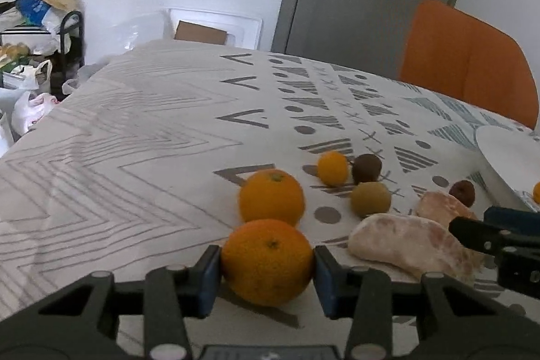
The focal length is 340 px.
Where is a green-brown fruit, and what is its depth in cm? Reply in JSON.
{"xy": [370, 198], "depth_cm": 21.8}
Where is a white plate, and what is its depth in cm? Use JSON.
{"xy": [519, 162], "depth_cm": 33.2}
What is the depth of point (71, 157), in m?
0.210
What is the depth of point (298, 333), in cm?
14.9
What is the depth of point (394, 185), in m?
0.269
